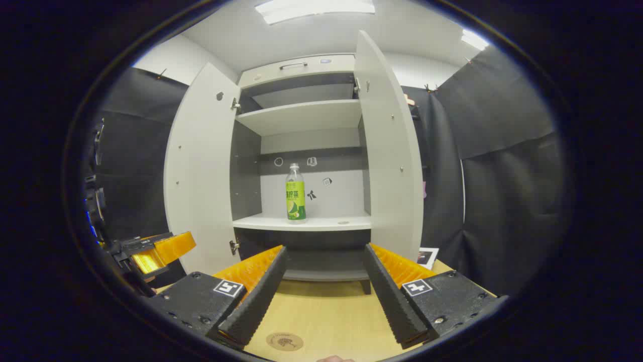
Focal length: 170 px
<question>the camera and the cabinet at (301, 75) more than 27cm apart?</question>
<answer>yes</answer>
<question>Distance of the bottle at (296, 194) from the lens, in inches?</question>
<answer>20.4in</answer>
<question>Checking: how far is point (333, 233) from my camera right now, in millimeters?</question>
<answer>743mm</answer>
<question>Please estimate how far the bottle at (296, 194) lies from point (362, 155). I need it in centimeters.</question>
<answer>36.1cm</answer>
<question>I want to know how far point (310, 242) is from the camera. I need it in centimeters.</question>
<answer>75.9cm</answer>
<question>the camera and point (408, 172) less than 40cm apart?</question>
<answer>yes</answer>
